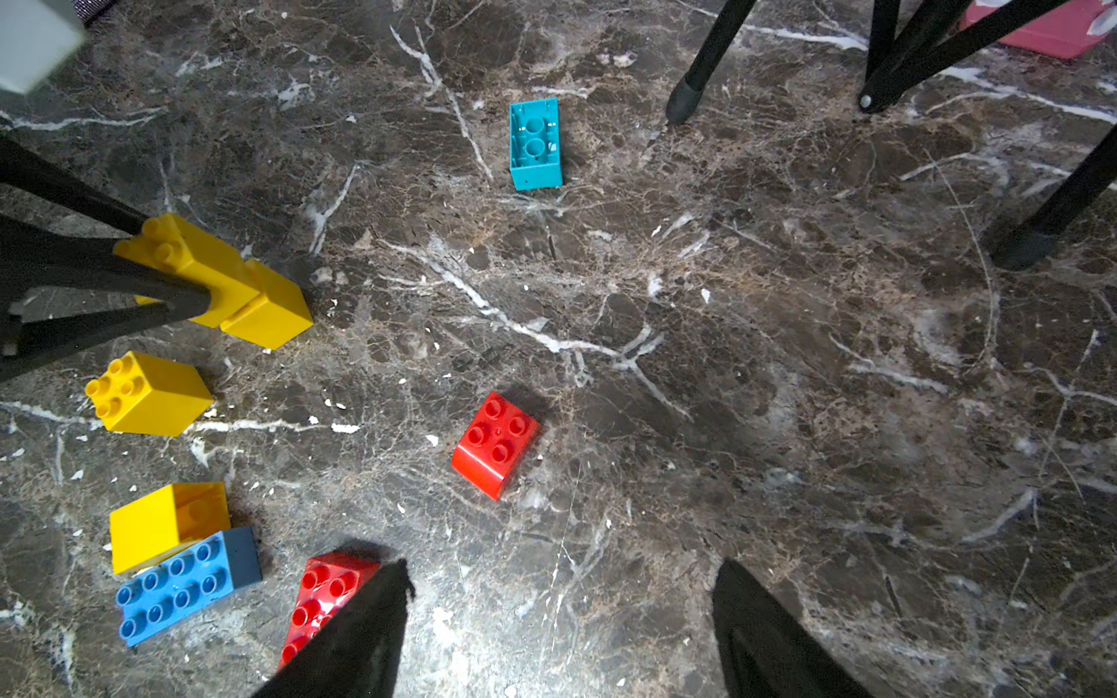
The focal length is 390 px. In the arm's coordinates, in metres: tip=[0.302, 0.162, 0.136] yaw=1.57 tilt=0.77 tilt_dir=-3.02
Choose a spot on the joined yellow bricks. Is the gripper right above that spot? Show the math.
Joined yellow bricks: at (254, 295)
Where the gripper would land: (582, 531)
Gap right in the image ≈ -0.177 m
Gap up in the image ≈ 0.115 m
Image right, in the arm's axes = (cos(yaw), sin(yaw)) = (cos(1.57), sin(1.57)) = (0.001, 1.000)
Image up, in the arm's axes = (-sin(yaw), cos(yaw)) = (-1.000, 0.001)
Move = gap right × image right + gap up × image up = -0.177 × (0.001, 1.000) + 0.115 × (-1.000, 0.001) = (-0.115, -0.177) m
Goal = tip + move = (0.302, 0.162) + (-0.115, -0.177) = (0.187, -0.015) m
Length of the move = √((-0.115)² + (-0.177)²) = 0.211 m
Lined up (within 0.02 m)? 0.211 ≥ 0.02, so no
